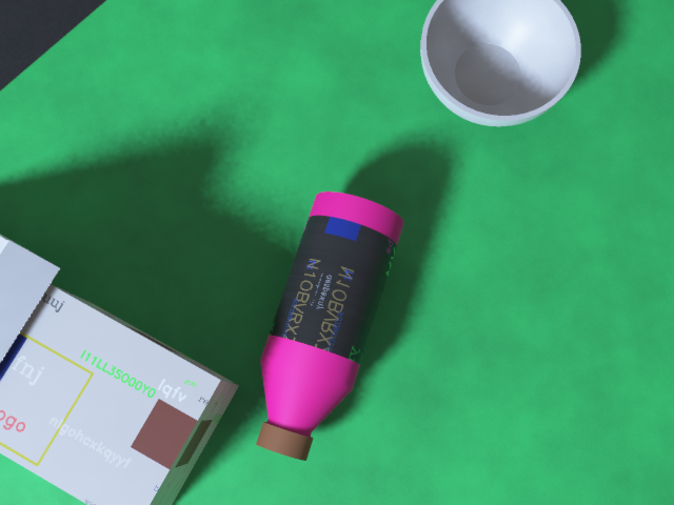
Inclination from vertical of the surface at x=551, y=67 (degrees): 36
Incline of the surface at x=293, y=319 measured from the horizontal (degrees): 34
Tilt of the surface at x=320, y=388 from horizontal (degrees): 37
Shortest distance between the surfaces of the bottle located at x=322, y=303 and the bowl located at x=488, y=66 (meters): 0.076
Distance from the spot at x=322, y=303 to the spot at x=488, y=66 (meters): 0.206
